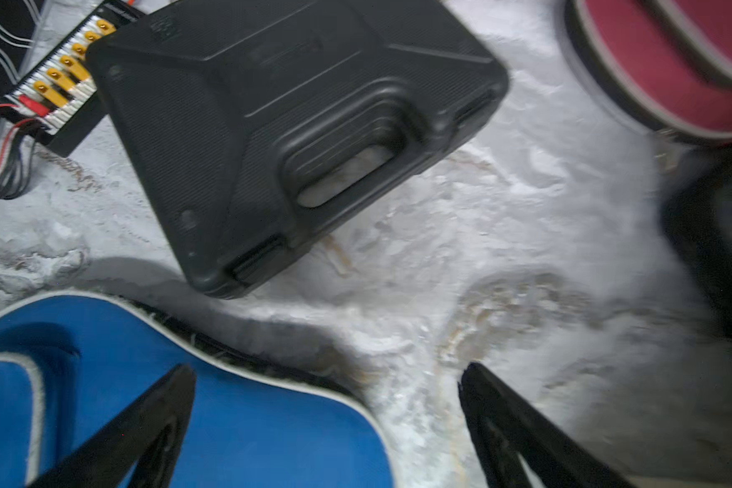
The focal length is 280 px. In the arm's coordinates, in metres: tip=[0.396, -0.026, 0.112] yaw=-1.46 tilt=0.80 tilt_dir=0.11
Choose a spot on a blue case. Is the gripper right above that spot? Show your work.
Blue case: at (262, 421)
Where the gripper would land: (331, 358)
Gap right in the image: about -0.036 m
Gap up in the image: about -0.025 m
Image right, in the arm's axes = (cos(yaw), sin(yaw)) = (cos(-1.46), sin(-1.46)) = (0.111, -0.994)
Image up, in the arm's axes = (-sin(yaw), cos(yaw)) = (0.994, 0.111)
Move = gap right * image right + gap up * image up = -0.036 * (0.111, -0.994) + (-0.025) * (0.994, 0.111) = (-0.029, 0.033) m
New position = tip + move = (0.396, -0.026) + (-0.029, 0.033) = (0.367, 0.007) m
Length of the move = sqrt((-0.029)^2 + 0.033^2) = 0.044 m
Lined up (within 0.02 m)? 0.044 >= 0.02, so no
